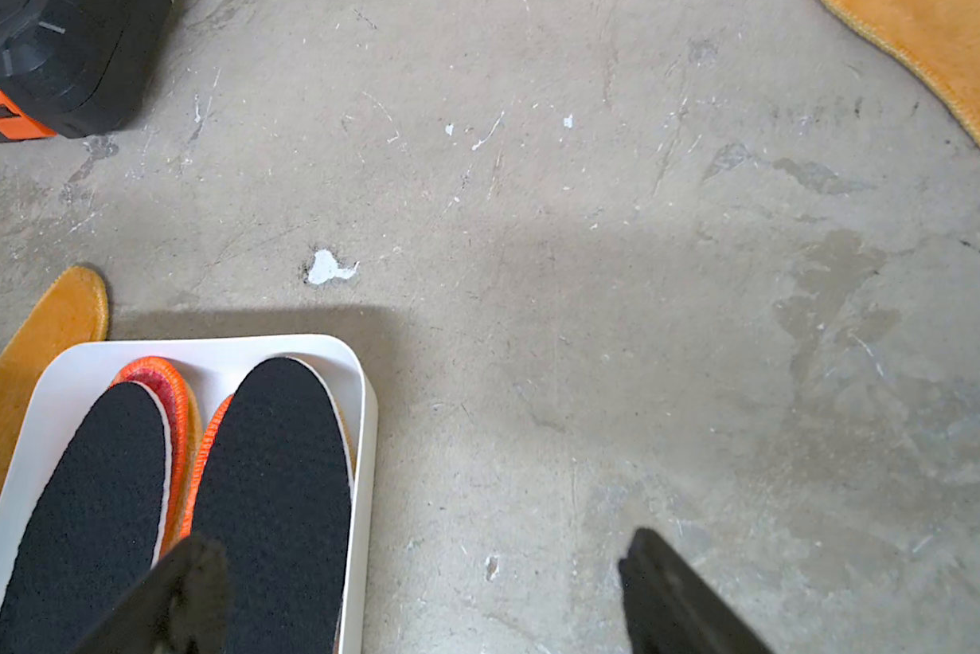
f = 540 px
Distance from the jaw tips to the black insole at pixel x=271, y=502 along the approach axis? About 4.0in
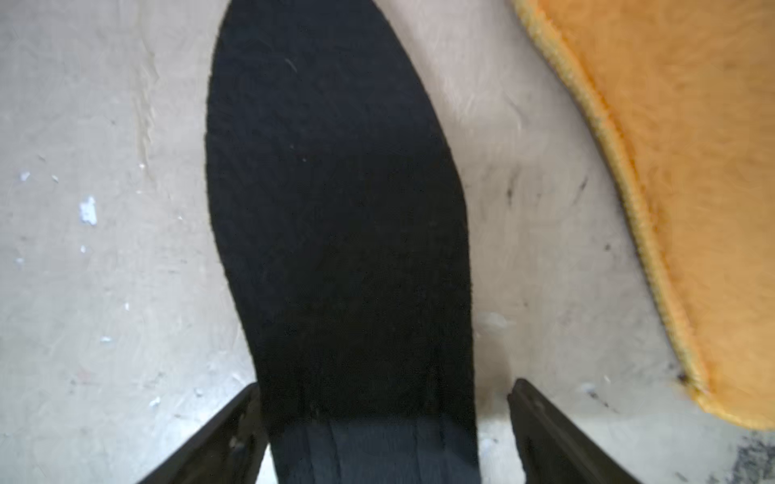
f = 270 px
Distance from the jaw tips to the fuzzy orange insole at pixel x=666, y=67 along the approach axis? About 1.3in
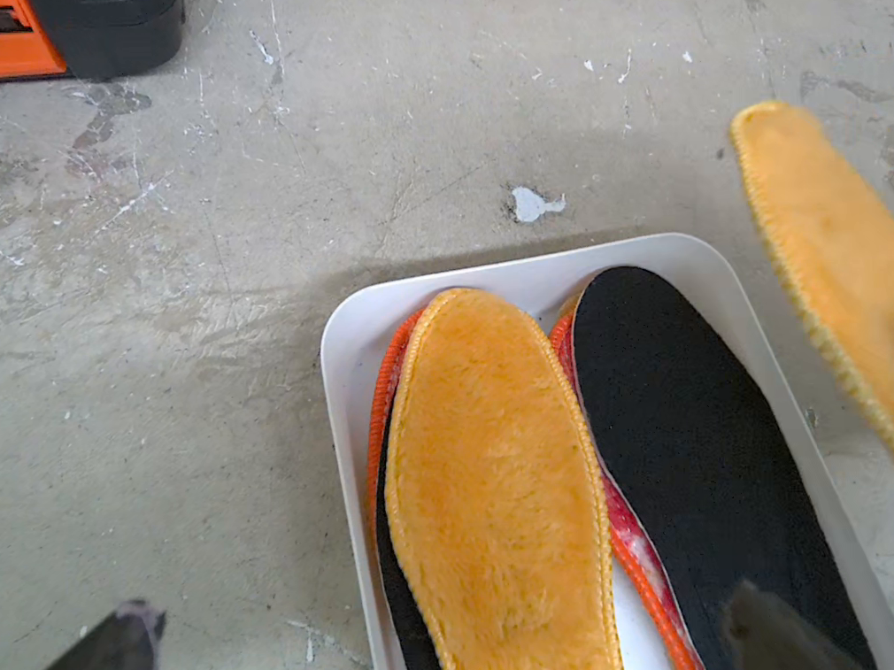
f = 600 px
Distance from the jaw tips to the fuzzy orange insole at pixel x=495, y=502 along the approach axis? About 3.9in
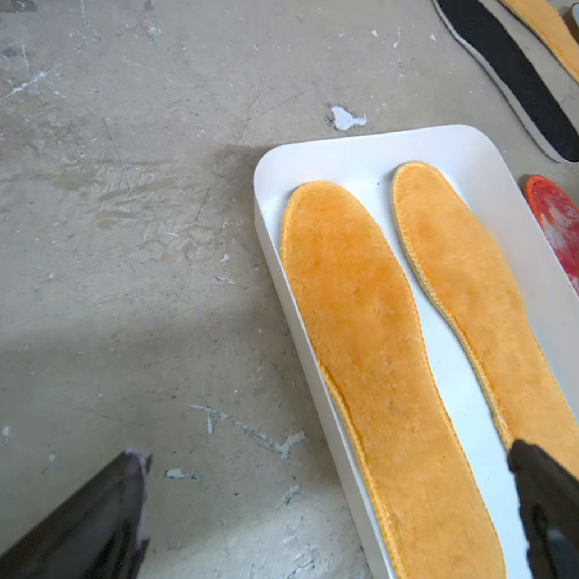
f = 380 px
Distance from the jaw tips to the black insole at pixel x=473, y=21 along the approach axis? About 16.0in
